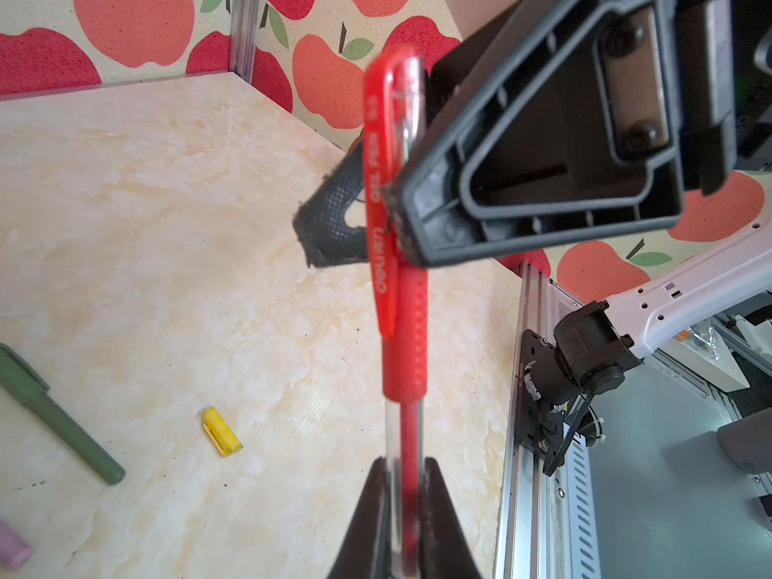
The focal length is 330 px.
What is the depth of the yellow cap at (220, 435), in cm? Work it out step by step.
Physical size ≈ 4.2 cm
Opposite edges: (203, 411), (234, 453)
Size in the image = √((234 - 203)² + (453 - 411)²) = 52 px
Depth = focal length × physical size / size in the image = 330 × 4.2 / 52 = 26.7 cm
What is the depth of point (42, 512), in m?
0.208
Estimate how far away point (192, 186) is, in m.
0.428
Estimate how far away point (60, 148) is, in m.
0.374
